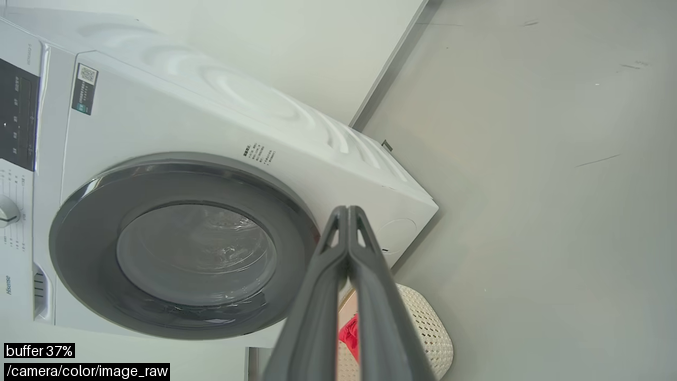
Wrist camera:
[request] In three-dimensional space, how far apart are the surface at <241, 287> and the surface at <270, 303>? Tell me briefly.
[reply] The straight-line distance between the surface at <241, 287> and the surface at <270, 303> is 2.6 inches.
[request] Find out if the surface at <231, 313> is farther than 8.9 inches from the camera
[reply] Yes
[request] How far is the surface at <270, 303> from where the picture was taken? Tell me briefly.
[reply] In this image, the depth of the surface at <270, 303> is roughly 20.7 inches.
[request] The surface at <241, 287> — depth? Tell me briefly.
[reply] In this image, the depth of the surface at <241, 287> is roughly 20.6 inches.
